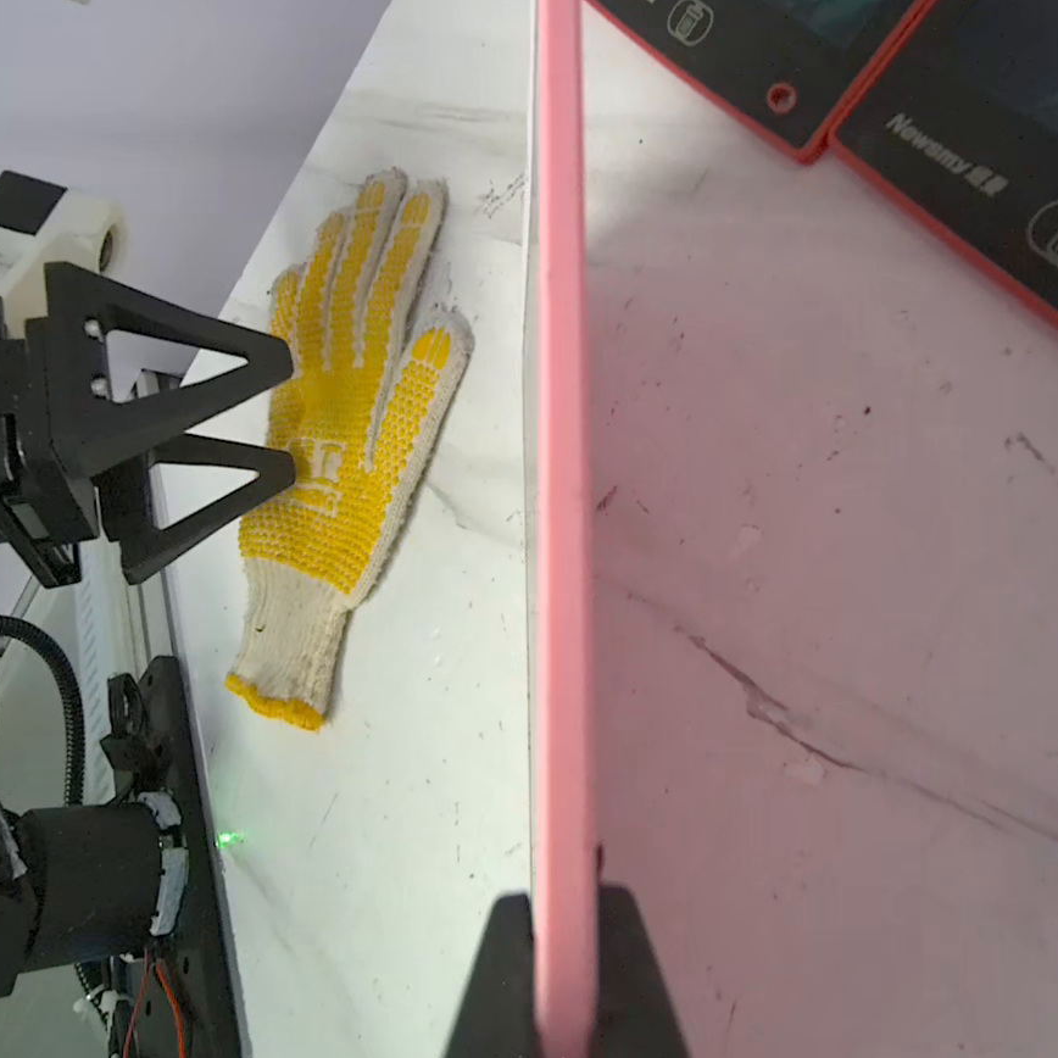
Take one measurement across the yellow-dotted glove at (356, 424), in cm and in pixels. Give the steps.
Physical span ≈ 23.4 cm
Edges: (314, 730), (392, 169)
Span in pixels = √((392 − 314)² + (730 − 169)²) = 566 px
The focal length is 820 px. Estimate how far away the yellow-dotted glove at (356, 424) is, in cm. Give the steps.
Depth = focal length × physical span ÷ span in pixels = 820 × 23.4 ÷ 566 = 33.9 cm
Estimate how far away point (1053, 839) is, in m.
0.16
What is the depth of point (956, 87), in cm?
20.2
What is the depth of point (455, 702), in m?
0.29
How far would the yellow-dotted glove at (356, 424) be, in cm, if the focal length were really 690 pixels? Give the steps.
Depth = focal length × physical span ÷ span in pixels = 690 × 23.4 ÷ 566 = 28.5 cm
